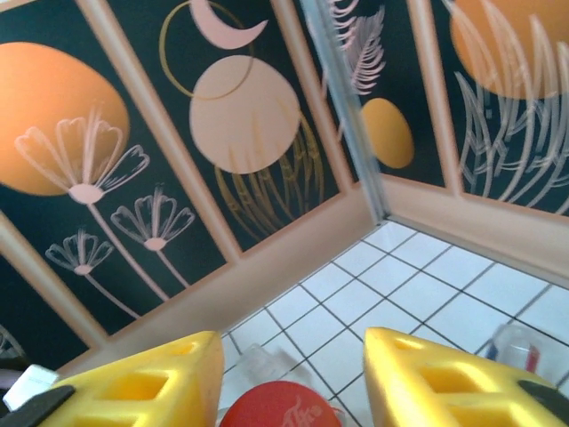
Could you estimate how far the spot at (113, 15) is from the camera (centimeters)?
62.6 centimeters
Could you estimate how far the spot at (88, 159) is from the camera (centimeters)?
66.8 centimeters
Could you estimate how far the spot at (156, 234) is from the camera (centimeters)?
76.3 centimeters
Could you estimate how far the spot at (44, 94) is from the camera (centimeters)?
61.2 centimeters
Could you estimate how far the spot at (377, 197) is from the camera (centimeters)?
97.3 centimeters
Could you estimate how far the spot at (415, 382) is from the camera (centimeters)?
6.3 centimeters
